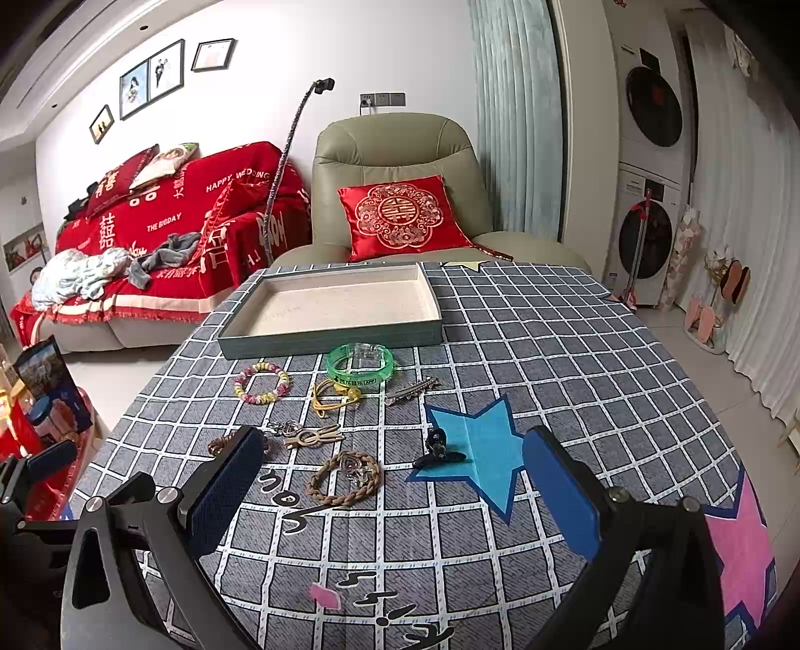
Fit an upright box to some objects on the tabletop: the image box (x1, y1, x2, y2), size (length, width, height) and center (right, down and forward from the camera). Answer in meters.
- black hair claw clip: [412, 428, 466, 469], [0.042, 0.021, 0.020], [0.031, 0.101, 0.238] m

